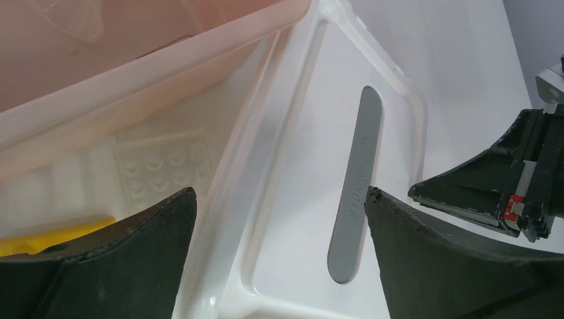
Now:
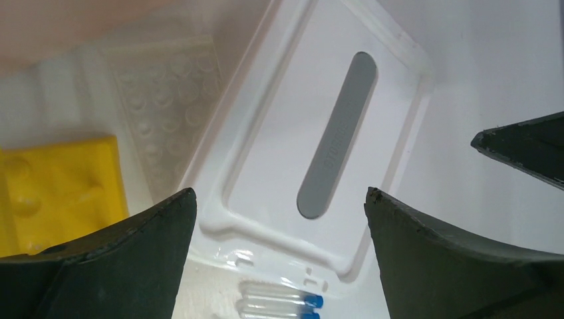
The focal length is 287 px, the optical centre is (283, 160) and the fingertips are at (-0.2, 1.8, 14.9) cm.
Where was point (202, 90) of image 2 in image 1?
[195, 174]
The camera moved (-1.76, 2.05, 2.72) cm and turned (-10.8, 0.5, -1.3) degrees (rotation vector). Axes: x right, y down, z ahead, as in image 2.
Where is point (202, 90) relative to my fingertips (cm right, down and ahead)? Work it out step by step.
In image 1: (195, 174)
Lens distortion: small
Without the rotation = (195, 174) rotated by (10.8, -0.5, 1.3) degrees = (192, 118)
Parallax in y = 118 - 90 = 28 px
Pixels from centre = 118 - 160 = -42 px
Depth = (focal length · move down - pixels from centre · move ahead) / parallax = (287 · 2.05 - (-42) · 2.72) / 28 = (588.35 - (-114.24)) / 28 = 702.59 / 28 = 25.1 cm
Right of the camera = (x - centre x) · depth / focal length = (202 - 283) · 25.1 / 287 = -7.1 cm
Down from the camera = (y - centre y) · depth / focal length = (90 - 160) · 25.1 / 287 = -6.1 cm
From the fingertips = (right, down, depth) - fingertips = (-7.1, -6.1, 25.1) - (-0.2, 1.8, 14.9) = (-6.9, -7.9, 10.2) cm
If I closed now, would that point be between the fingertips? no
